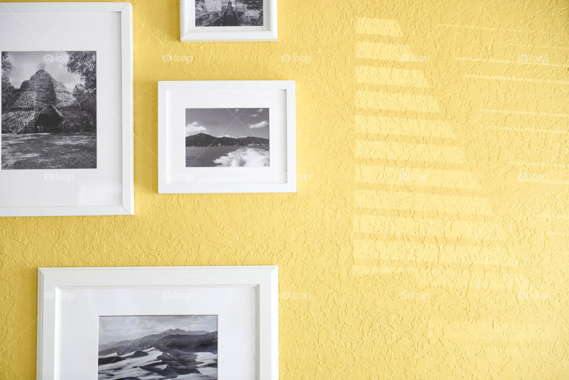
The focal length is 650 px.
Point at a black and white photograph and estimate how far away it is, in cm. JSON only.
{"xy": [227, 137], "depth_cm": 138.3}
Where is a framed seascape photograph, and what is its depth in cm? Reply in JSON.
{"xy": [227, 136], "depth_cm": 138.3}
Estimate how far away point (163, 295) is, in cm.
136.8
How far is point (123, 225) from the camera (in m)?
1.387
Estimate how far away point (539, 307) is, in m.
1.386
